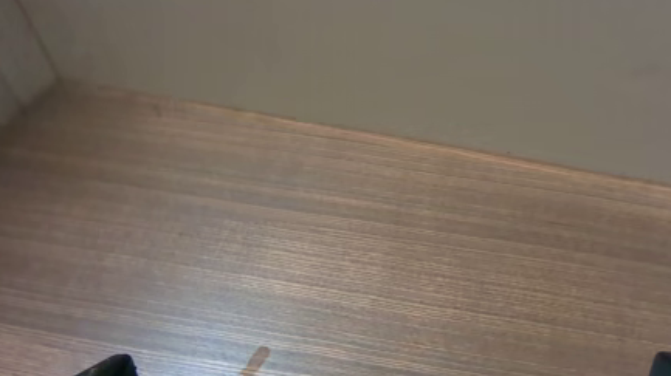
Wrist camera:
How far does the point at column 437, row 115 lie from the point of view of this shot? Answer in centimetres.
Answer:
47.7 centimetres
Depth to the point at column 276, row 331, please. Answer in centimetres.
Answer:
37.5 centimetres
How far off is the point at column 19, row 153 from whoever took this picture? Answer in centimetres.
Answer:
53.4 centimetres
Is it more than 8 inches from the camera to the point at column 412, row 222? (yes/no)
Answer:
yes
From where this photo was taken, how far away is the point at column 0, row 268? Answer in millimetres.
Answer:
436 millimetres
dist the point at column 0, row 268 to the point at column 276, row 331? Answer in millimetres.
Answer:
237 millimetres
